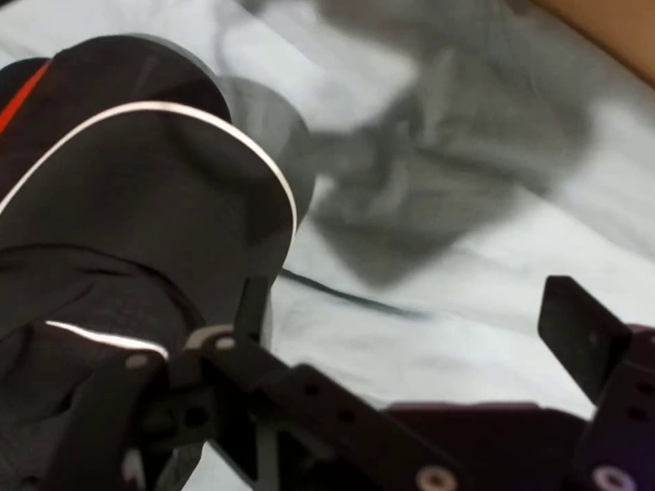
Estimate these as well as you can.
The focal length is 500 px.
I'd like the distance from the camera to the surface at (431, 121).
Answer: 33.6cm
For the surface at (368, 429) and the surface at (490, 247), whose distance to the camera is larger?
Answer: The surface at (490, 247)
Depth of the surface at (613, 78) from the viewer?
Answer: 33.5cm
Is it the case that the surface at (117, 467) lies farther from the camera than the surface at (439, 208)? (Y/N)
Answer: N
Estimate the true distance between the surface at (613, 78) and the surface at (117, 467).
Answer: 36.8cm
Quick one: depth of the surface at (511, 335)?
Answer: 36.6cm
